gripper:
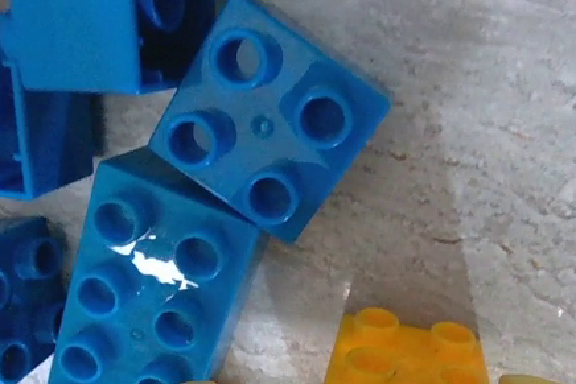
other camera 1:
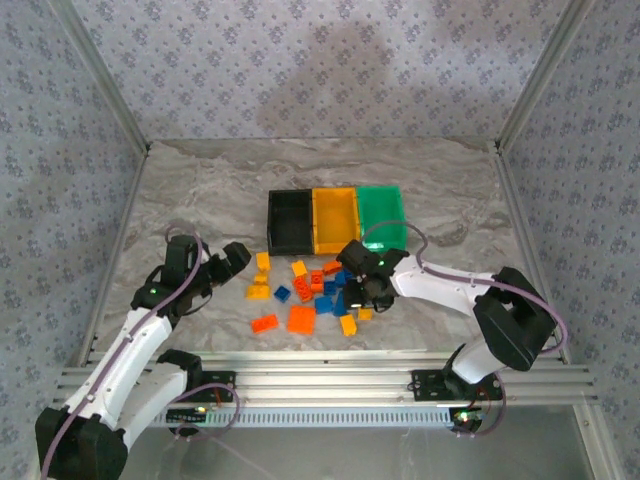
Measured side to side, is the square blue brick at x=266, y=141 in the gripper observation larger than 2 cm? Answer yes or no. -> Yes.
